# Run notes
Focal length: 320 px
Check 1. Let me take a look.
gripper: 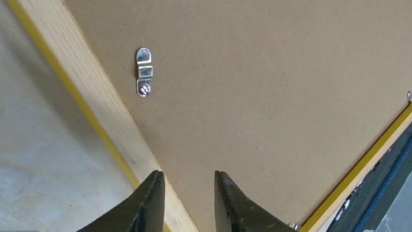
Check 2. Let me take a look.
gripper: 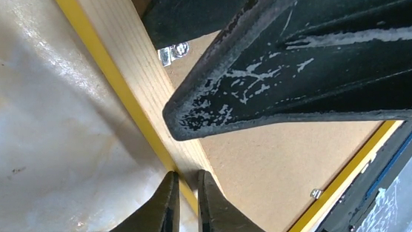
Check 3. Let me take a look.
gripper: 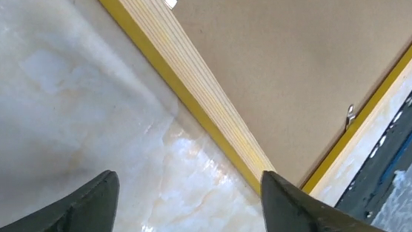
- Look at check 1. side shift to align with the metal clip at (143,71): Left: 2.3 centimeters
